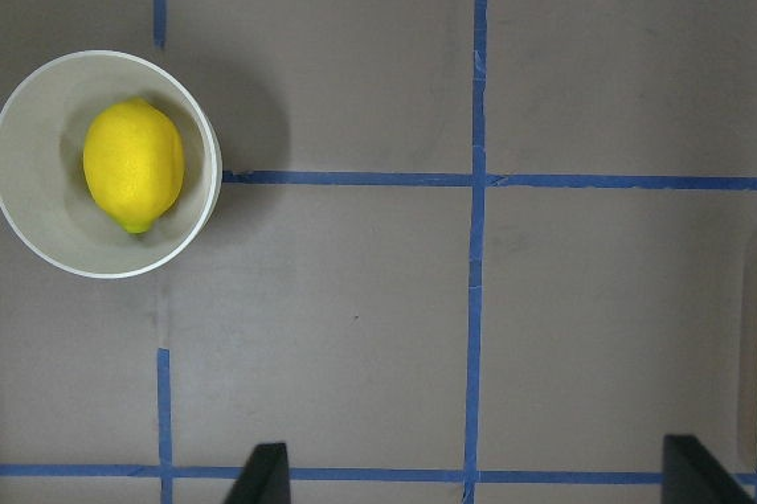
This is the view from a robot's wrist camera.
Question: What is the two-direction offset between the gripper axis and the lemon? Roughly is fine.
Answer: 21 cm to the left; 8 cm up

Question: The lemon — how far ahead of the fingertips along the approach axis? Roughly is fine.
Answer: 27 cm

